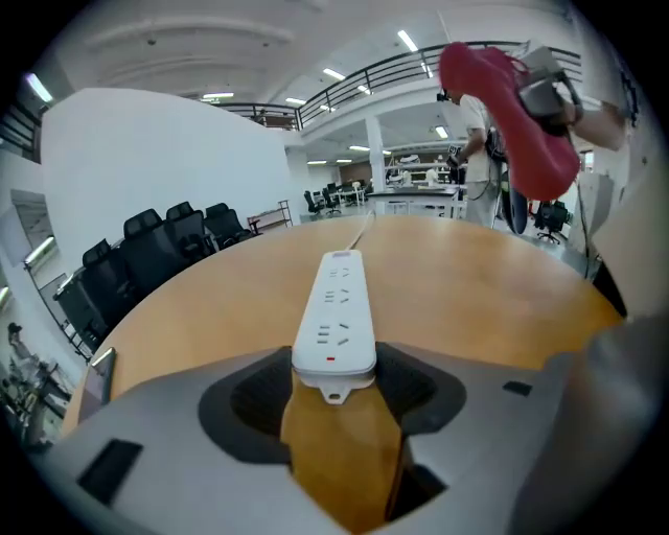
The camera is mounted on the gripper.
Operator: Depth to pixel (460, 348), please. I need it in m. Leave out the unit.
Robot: 0.11
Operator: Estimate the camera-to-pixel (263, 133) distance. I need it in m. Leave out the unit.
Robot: 2.36
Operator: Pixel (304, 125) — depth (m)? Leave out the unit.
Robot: 4.32
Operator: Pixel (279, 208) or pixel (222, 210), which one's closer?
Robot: pixel (222, 210)
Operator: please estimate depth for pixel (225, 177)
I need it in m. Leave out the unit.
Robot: 2.07
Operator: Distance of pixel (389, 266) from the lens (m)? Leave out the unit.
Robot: 0.26
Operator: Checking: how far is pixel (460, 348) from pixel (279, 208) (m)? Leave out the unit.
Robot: 3.21
